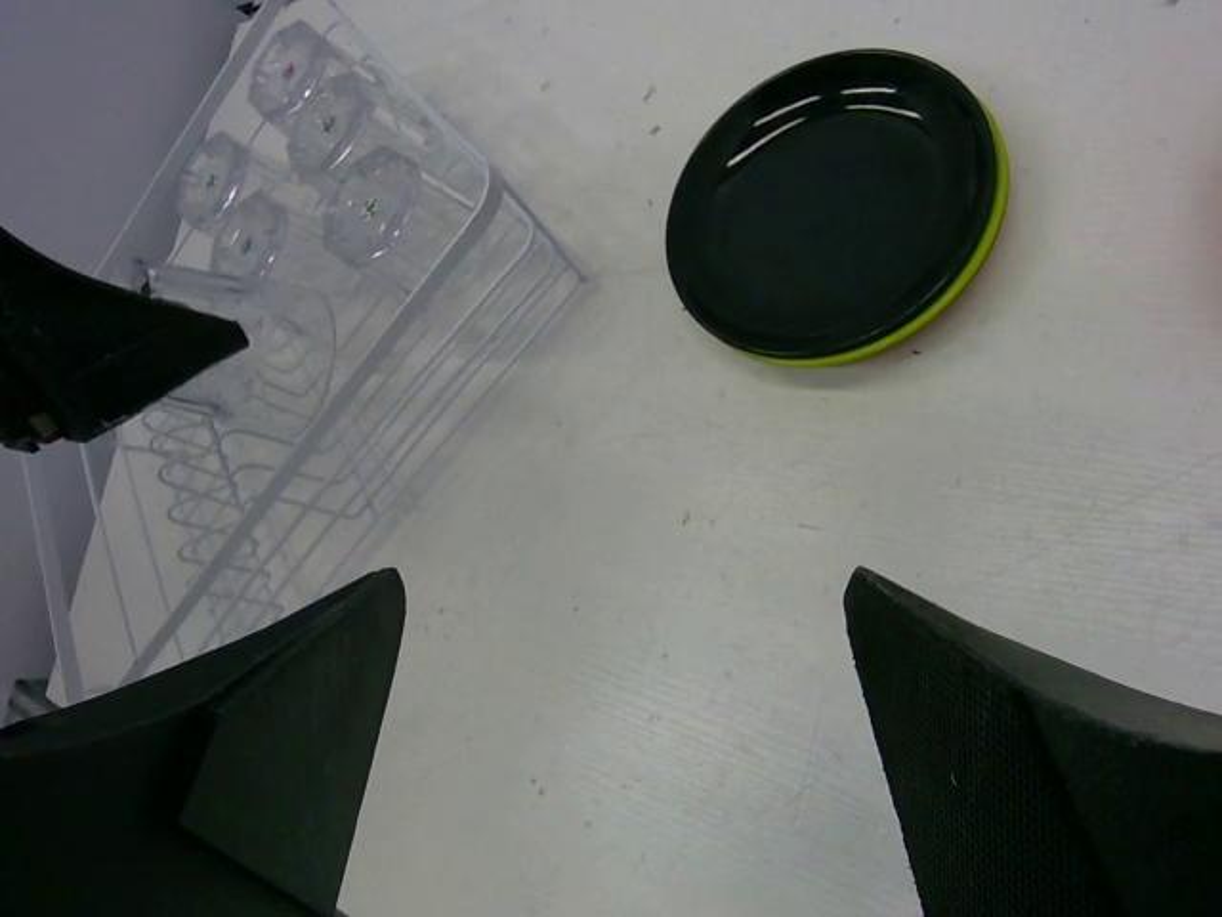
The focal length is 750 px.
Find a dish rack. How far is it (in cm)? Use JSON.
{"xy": [388, 277], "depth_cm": 38.6}
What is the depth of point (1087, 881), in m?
0.070
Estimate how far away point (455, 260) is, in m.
0.343
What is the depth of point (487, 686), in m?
0.419
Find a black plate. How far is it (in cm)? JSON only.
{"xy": [833, 209], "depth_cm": 34.1}
